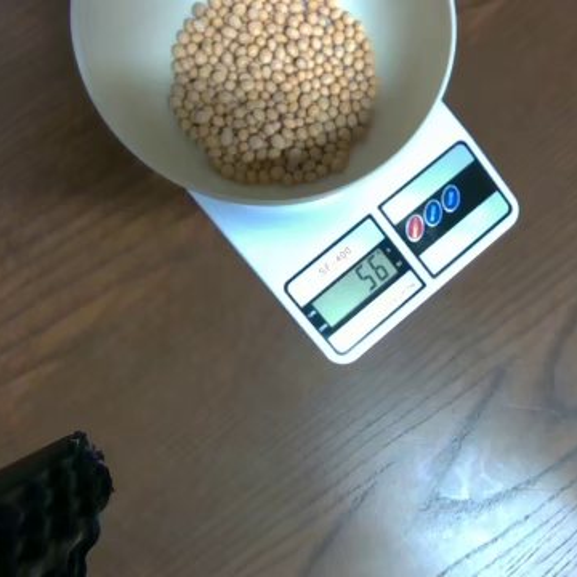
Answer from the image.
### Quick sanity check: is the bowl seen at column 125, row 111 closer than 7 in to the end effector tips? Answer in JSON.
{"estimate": false}

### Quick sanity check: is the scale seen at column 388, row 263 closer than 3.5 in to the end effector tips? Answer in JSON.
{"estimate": false}

